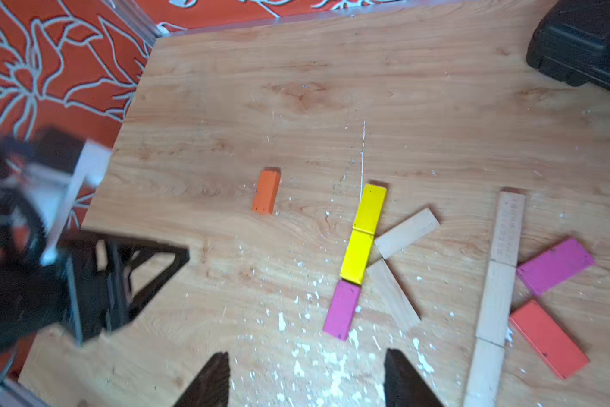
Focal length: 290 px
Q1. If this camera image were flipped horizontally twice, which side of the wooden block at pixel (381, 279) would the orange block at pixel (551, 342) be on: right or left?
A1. right

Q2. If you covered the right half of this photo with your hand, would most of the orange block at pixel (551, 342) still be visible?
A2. no

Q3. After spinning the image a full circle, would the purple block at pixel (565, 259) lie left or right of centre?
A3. right

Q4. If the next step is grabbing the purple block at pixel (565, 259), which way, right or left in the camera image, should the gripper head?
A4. right

